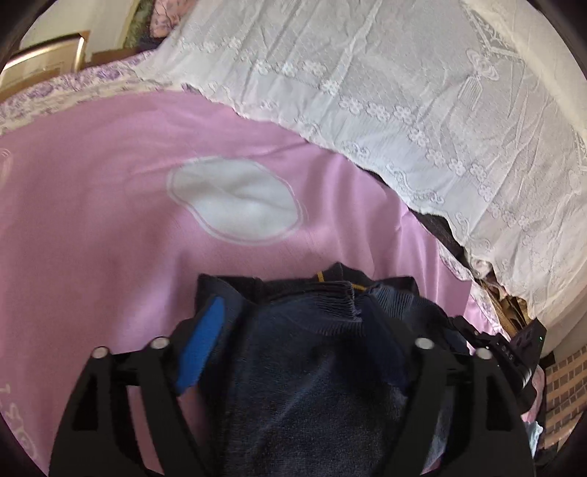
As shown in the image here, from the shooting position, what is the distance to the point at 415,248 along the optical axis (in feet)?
1.202

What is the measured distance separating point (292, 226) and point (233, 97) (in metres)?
0.371

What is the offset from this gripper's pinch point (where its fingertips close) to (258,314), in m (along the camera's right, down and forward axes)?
(-0.022, 0.015, 0.018)

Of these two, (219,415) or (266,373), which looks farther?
(266,373)

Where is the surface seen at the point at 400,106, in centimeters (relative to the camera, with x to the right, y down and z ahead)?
(23.5, -28.9, 38.5)

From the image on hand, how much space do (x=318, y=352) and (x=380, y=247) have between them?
20.4 centimetres

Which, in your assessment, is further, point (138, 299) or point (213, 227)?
point (213, 227)

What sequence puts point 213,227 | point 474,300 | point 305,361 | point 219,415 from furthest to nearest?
point 474,300 > point 213,227 > point 305,361 > point 219,415

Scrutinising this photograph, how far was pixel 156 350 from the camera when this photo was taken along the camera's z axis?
2.49 inches

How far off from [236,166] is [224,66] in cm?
34.3

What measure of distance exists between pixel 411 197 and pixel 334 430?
0.512m

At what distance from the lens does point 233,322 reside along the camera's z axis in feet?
0.450

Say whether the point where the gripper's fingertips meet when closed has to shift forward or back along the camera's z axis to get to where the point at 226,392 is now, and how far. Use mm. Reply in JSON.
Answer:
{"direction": "back", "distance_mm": 26}

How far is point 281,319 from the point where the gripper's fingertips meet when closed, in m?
0.033

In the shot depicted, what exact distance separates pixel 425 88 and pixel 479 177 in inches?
9.73

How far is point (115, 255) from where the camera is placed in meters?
0.131

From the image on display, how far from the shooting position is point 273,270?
198mm

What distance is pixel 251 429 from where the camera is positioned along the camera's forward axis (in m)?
0.093

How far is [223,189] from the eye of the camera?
0.750ft

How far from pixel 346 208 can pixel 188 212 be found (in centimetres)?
23.5

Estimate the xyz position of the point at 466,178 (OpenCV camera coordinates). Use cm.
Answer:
(42.3, -15.0, 41.0)

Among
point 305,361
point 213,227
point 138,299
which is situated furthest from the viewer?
point 213,227

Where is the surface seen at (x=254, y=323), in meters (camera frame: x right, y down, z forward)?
(-0.025, 0.055, 0.143)

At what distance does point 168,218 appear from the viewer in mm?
163

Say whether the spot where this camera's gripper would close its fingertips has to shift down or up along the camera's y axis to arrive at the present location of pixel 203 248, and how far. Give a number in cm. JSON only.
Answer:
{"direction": "up", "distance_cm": 2.8}

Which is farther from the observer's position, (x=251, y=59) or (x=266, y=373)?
(x=251, y=59)

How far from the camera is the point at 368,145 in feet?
1.466
